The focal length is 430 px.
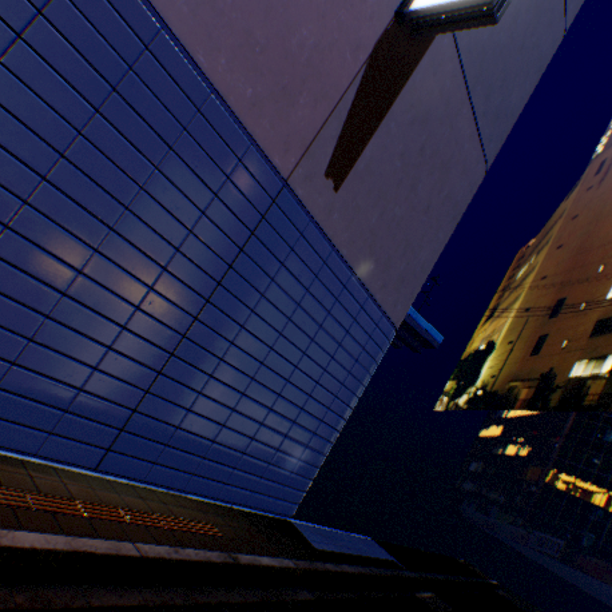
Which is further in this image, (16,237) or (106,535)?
(16,237)

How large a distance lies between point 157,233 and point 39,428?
2.48 m

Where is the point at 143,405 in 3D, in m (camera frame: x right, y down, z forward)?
(-2.05, 1.29, 5.48)

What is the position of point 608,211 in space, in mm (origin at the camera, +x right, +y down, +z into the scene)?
(26345, -8063, 36532)

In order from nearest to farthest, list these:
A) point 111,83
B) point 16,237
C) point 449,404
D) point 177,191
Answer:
point 16,237 → point 111,83 → point 177,191 → point 449,404

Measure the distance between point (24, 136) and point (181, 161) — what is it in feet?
4.85

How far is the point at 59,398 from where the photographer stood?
15.7ft

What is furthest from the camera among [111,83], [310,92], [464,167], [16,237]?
[464,167]

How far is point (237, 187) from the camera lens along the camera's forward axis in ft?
18.8

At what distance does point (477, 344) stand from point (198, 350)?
4786 centimetres

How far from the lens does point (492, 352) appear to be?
42.7 metres

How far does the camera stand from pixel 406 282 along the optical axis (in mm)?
9058

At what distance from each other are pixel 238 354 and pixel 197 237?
5.96 ft

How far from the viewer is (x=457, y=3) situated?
19.8 ft

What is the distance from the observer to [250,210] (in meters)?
5.93

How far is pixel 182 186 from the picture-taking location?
522 centimetres

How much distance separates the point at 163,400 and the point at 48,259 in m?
2.18

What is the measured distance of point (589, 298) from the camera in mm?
30795

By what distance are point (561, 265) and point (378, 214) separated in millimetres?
38700

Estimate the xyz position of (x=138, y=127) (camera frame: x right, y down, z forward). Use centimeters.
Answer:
(-171, -180, 477)

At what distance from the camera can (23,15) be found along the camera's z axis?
3985 mm

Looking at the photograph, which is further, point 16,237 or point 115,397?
point 115,397

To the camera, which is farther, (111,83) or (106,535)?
(111,83)
